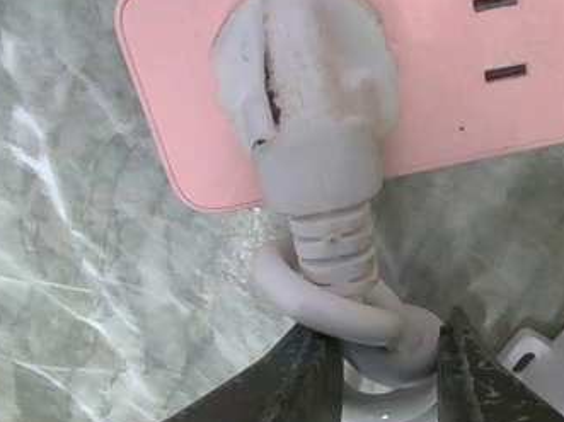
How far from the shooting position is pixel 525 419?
0.083 m

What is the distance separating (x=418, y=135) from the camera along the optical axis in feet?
0.445

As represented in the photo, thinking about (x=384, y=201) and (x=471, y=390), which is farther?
(x=384, y=201)

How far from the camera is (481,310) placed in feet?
0.582

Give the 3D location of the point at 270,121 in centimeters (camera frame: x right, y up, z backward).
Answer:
(-0.1, 1.4, -12.0)

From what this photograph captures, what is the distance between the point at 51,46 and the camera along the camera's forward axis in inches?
6.46

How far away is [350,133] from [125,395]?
0.111 m

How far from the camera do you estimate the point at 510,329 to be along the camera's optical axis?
0.179m

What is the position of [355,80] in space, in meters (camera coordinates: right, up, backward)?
(0.012, 0.021, -0.122)

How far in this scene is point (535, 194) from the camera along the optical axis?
165 millimetres

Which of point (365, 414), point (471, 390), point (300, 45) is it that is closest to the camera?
point (471, 390)

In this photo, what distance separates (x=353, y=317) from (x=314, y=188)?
2.2 centimetres

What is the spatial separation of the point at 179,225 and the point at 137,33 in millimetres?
52

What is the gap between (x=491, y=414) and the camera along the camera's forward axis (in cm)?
8.5

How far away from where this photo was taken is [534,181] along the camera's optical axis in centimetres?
16.4

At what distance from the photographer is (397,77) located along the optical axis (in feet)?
0.431

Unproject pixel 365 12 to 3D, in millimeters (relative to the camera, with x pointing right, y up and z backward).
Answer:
(14, 33, -124)

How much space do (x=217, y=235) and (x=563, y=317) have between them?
87 mm

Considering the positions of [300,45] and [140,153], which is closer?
[300,45]

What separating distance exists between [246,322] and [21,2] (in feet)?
0.279

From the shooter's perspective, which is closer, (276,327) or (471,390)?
(471,390)

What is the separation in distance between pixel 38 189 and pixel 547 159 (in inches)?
4.52

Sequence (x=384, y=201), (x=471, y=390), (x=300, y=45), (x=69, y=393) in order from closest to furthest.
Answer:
(x=471, y=390) < (x=300, y=45) < (x=384, y=201) < (x=69, y=393)
